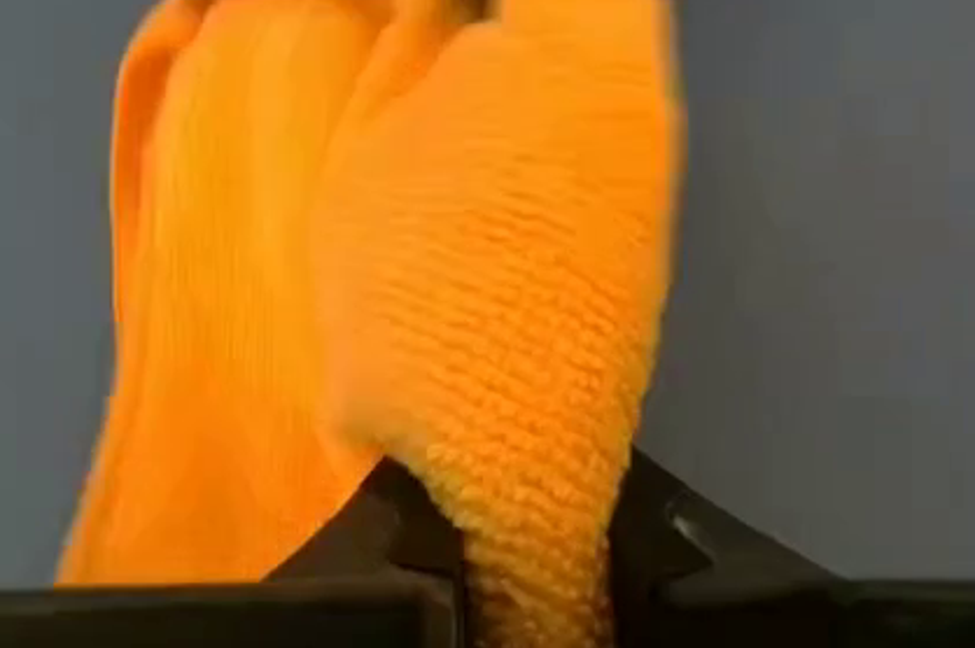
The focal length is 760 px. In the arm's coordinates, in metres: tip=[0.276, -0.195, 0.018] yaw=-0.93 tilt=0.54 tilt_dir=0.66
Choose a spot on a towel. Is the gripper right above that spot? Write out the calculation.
Towel: pixel (539, 486)
Where the gripper would land: (494, 435)
Gap right in the picture: about 0.001 m
Gap up in the picture: about -0.006 m
Picture right, in the arm's axes = (cos(yaw), sin(yaw)) = (cos(-0.93), sin(-0.93)) = (0.598, -0.802)
Picture up, in the arm's axes = (-sin(yaw), cos(yaw)) = (0.802, 0.598)
Move = gap right * picture right + gap up * picture up = 0.001 * (0.598, -0.802) + (-0.006) * (0.802, 0.598) = (-0.004, -0.004) m
New position = tip + move = (0.276, -0.195) + (-0.004, -0.004) = (0.272, -0.199) m
Distance to move = sqrt((-0.004)^2 + (-0.004)^2) = 0.006 m
Lined up (within 0.02 m)? 0.006 < 0.02, so yes
